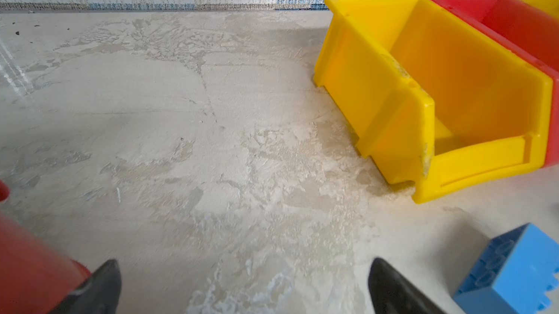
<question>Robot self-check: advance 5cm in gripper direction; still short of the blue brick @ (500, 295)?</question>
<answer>no</answer>
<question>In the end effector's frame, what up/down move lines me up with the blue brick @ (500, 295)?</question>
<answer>It's 5.5cm down in the gripper's frame.</answer>
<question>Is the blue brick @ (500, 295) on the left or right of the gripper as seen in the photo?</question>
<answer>I'm going with right.</answer>
